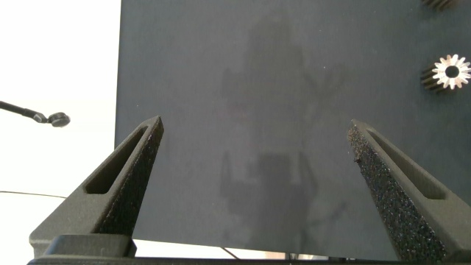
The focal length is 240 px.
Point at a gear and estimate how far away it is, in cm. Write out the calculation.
Position in the image: (449, 73)
Edge pixels: (444, 59), (447, 87)
Size in the image = sqrt((447 - 444)^2 + (87 - 59)^2) = 28 px
Real size: about 3.4 cm
Depth = focal length * real size / size in the image = 240 * 3.4 / 28 = 29.1 cm
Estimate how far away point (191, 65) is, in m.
0.364
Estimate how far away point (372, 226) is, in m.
0.311
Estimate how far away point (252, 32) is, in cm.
35.2
